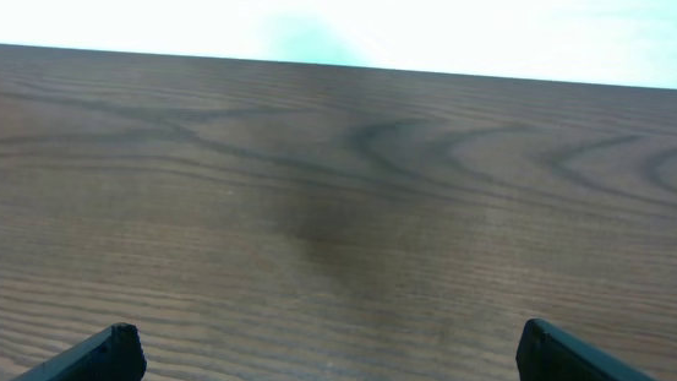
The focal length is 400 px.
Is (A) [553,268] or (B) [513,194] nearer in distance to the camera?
(A) [553,268]

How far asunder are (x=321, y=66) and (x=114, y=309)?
329 mm

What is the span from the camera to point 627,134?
42.4cm

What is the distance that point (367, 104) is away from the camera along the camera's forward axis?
1.439ft

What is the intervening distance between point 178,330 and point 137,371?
0.269m

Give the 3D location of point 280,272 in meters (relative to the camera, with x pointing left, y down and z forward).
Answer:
(0.052, 0.074, 0.357)

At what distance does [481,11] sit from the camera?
0.381 meters

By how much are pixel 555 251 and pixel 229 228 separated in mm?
302

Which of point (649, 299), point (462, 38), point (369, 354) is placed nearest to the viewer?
point (369, 354)

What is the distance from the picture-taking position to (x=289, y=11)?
401 mm

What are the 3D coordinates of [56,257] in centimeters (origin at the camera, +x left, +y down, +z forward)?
(26.7, 6.4, 36.0)

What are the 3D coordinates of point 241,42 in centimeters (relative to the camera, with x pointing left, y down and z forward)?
(10.9, -16.6, 44.5)

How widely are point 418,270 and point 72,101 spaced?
1.384 feet

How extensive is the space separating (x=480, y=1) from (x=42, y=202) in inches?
18.40

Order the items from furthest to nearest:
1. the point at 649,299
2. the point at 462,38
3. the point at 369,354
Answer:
the point at 462,38 → the point at 649,299 → the point at 369,354

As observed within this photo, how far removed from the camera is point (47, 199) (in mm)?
387

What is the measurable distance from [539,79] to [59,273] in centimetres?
53.1

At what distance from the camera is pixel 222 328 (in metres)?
0.334

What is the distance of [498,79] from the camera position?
17.86 inches

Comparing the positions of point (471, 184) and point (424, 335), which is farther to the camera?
point (471, 184)

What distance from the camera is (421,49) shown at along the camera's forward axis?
0.429m

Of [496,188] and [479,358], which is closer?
[479,358]

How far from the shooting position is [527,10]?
1.226ft
